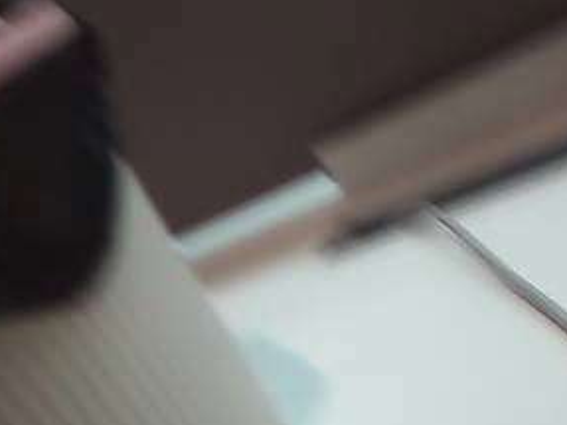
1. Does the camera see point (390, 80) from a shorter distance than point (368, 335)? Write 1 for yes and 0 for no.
0
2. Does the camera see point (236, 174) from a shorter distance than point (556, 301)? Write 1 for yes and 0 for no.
0
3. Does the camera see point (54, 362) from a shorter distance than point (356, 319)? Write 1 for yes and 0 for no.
1
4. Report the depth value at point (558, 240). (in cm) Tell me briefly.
I'd say 54.3 centimeters.
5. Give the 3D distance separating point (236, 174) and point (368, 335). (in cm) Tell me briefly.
Around 33.2 centimeters, point to point.
